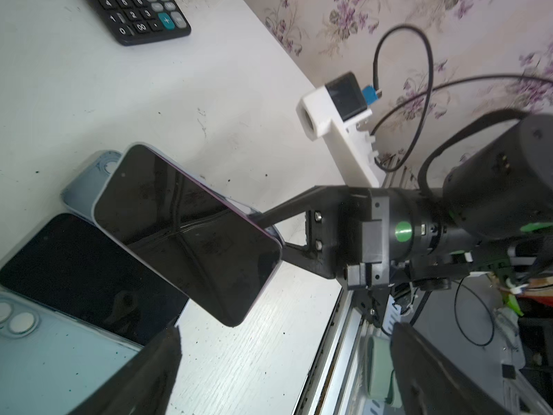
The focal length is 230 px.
the phone at (188, 234) left-right relation to gripper: Left
remaining stroke from fingertips to the phone at (188, 234): 8.0 cm
